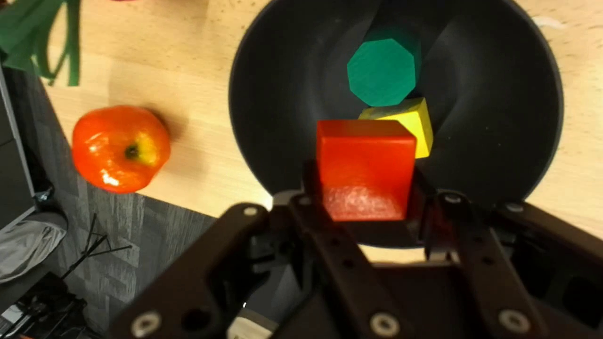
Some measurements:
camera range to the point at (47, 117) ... 72 inches.
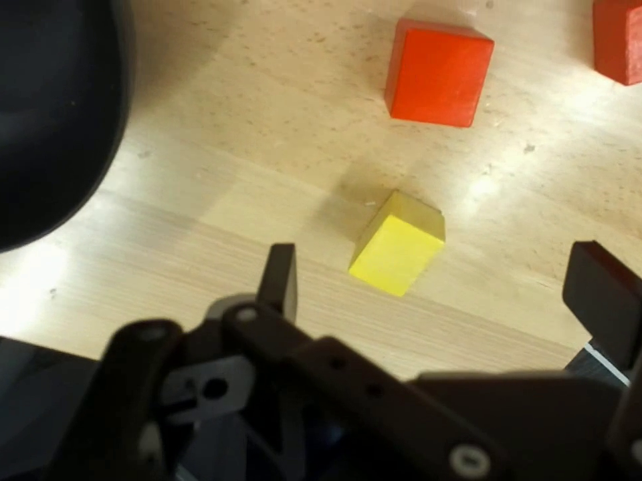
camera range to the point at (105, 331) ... 12 inches.
